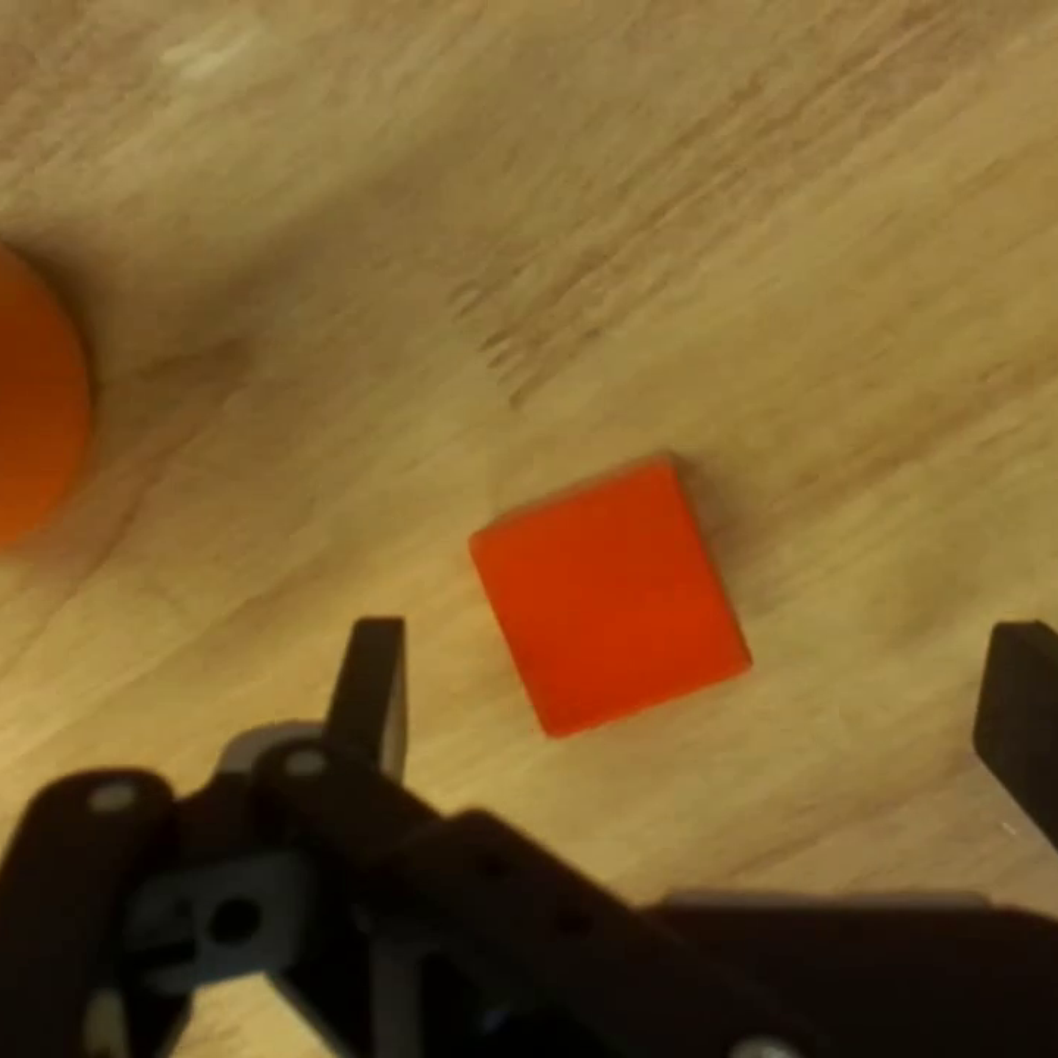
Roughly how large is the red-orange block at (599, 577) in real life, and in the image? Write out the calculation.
True size ≈ 3.3 cm
Endpoints: (567, 493), (649, 706)
Size in pixels = √((649 - 567)² + (706 - 493)²) = 228 px
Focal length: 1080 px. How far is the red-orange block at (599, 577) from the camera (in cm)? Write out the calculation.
Depth = focal length × true size / size in pixels = 1080 × 3.3 / 228 = 15.6 cm
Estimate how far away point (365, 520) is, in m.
0.188
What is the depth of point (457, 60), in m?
0.175
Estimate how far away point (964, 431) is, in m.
0.172
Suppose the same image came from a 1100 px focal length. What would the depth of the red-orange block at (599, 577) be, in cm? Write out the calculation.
Depth = focal length × true size / size in pixels = 1100 × 3.3 / 228 = 15.9 cm
